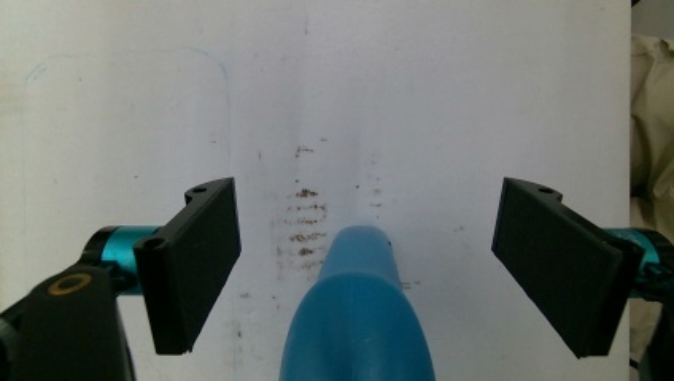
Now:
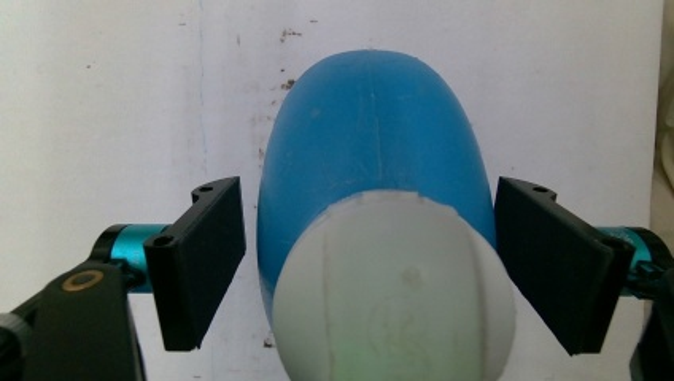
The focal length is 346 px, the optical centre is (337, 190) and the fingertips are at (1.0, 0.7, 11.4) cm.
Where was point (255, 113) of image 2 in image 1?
[273, 217]
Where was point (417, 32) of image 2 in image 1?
[413, 149]
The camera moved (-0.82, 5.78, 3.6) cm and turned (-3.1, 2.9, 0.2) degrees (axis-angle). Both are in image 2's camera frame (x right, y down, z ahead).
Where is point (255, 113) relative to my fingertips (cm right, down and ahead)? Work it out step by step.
Same point in image 1: (273, 217)
Lens distortion: small
Without the rotation = (273, 217) rotated by (3.1, -2.9, -0.2) degrees = (255, 199)
Parallax in y = 199 - 113 = 86 px
Pixels from centre = 199 - 190 = 9 px
Depth = (focal length * move down - pixels from centre * move ahead) / parallax = (346 * 5.78 - 9 * 3.6) / 86 = (1999.88 - 32.4) / 86 = 1967.48 / 86 = 22.9 cm
Right of the camera = (x - centre x) * depth / focal length = (255 - 337) * 22.9 / 346 = -5.4 cm
Down from the camera = (y - centre y) * depth / focal length = (113 - 190) * 22.9 / 346 = -5.1 cm
From the fingertips = (right, down, depth) - fingertips = (-5.4, -5.1, 22.9) - (1.0, 0.7, 11.4) = (-6.4, -5.8, 11.5) cm
Is that point where the fingertips would close? no
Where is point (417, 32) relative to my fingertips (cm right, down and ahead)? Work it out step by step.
Same point in image 1: (413, 149)
Lens distortion: small
Without the rotation = (413, 149) rotated by (3.1, -2.9, -0.2) degrees = (395, 130)
Parallax in y = 130 - 32 = 98 px
Pixels from centre = 130 - 190 = -60 px
Depth = (focal length * move down - pixels from centre * move ahead) / parallax = (346 * 5.78 - (-60) * 3.6) / 98 = (1999.88 - (-216)) / 98 = 2215.88 / 98 = 22.6 cm
Right of the camera = (x - centre x) * depth / focal length = (417 - 337) * 22.6 / 346 = 5.2 cm
Down from the camera = (y - centre y) * depth / focal length = (32 - 190) * 22.6 / 346 = -10.3 cm
From the fingertips = (right, down, depth) - fingertips = (5.2, -10.3, 22.6) - (1.0, 0.7, 11.4) = (4.2, -11.0, 11.2) cm
Is that point where the fingertips would close? no
